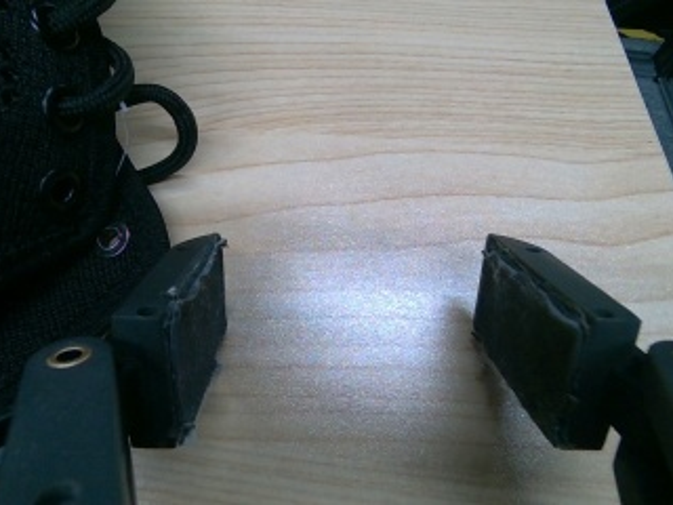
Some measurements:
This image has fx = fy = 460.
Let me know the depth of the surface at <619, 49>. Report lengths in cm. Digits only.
16.7
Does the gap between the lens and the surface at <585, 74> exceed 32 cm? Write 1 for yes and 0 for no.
0
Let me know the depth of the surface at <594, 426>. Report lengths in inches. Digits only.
2.8
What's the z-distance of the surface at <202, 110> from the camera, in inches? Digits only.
5.7
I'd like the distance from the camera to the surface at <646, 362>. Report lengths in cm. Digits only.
6.4
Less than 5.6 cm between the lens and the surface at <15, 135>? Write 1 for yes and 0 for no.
0
